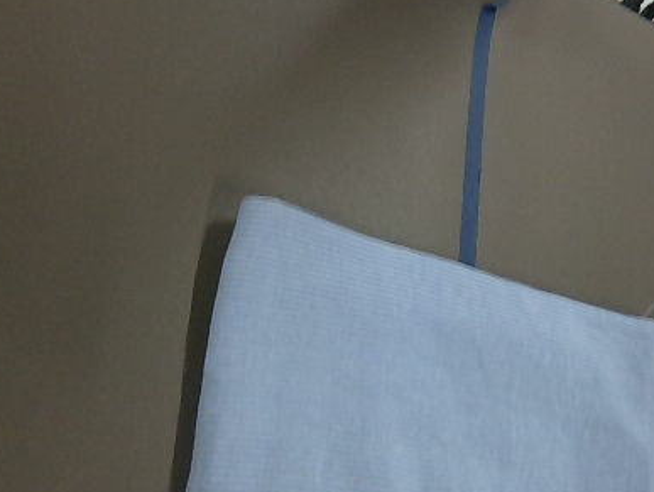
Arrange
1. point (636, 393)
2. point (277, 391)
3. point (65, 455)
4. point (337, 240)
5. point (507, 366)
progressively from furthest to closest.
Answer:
point (636, 393) > point (507, 366) > point (337, 240) > point (277, 391) > point (65, 455)

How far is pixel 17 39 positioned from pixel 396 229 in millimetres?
169

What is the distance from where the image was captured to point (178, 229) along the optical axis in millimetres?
310

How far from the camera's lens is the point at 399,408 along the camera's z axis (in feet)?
1.05

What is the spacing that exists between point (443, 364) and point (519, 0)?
0.23 m

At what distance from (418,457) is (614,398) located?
0.13 m

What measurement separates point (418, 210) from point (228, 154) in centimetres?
9.4

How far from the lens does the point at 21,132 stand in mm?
294

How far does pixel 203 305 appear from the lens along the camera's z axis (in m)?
0.30

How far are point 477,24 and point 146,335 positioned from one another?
249 millimetres

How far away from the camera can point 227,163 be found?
329mm

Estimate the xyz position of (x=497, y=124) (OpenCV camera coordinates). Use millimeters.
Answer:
(89, -63, 410)

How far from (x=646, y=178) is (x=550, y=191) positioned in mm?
82

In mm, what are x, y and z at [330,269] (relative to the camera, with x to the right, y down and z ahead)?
(1, 10, 322)

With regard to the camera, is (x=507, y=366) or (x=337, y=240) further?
(x=507, y=366)

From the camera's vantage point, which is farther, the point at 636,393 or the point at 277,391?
the point at 636,393

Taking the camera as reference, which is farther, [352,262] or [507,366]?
[507,366]

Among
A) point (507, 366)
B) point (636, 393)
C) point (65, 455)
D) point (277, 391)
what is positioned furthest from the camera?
point (636, 393)

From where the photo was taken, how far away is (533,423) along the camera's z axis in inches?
14.23

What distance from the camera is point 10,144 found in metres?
0.29

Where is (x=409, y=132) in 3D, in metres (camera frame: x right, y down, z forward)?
(0.040, -0.054, 0.380)

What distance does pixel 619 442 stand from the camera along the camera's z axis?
15.02 inches

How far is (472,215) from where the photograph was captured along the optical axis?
383 millimetres
